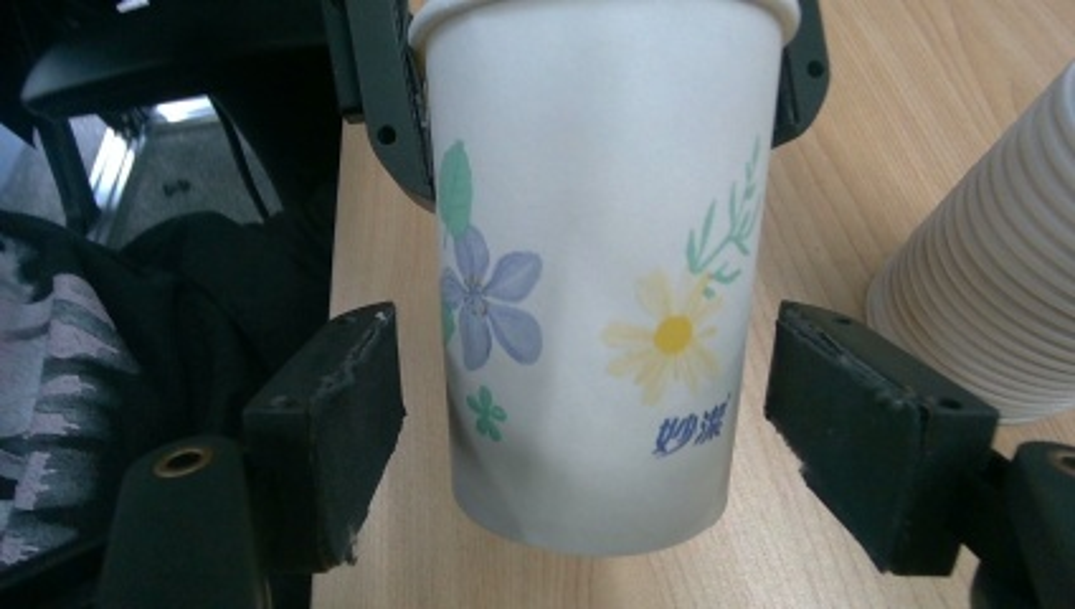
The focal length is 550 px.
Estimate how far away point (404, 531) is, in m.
0.18
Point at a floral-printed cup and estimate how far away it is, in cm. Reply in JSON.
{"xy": [602, 97], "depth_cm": 7.8}
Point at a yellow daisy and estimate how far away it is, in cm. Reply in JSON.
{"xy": [665, 356], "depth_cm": 8.6}
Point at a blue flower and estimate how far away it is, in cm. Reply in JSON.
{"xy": [475, 295], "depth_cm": 9.0}
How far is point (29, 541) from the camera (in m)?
0.18
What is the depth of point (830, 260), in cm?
22.7
